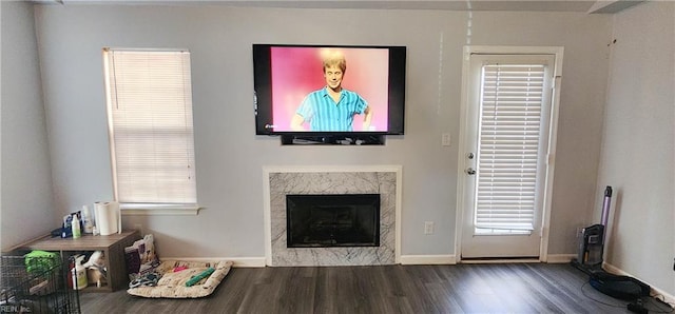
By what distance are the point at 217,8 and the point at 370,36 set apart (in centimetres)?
134

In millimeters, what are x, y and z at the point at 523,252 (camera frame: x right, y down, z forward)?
(1804, 925, 2990)

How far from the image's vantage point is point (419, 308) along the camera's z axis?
2.26 meters

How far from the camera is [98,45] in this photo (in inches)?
105

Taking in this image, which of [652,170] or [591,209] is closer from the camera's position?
[652,170]

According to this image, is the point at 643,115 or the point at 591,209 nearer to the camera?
the point at 643,115

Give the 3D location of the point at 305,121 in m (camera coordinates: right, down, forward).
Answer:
(-0.29, -0.31, 2.74)

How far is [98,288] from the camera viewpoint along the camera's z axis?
251 cm

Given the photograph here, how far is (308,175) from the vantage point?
284 cm

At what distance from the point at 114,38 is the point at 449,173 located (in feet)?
10.5

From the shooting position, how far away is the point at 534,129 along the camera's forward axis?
9.30ft

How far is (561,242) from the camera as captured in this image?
9.80 feet

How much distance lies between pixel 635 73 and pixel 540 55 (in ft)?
2.38

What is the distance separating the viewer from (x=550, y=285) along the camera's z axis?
258 cm

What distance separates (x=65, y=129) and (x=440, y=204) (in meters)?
3.47

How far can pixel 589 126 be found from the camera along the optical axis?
2859 millimetres

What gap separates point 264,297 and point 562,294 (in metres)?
2.35

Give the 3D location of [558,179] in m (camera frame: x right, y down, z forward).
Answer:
(2.09, 0.21, 2.91)

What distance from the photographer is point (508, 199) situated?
2914mm

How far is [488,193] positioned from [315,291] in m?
1.81

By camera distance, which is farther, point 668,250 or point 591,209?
point 591,209
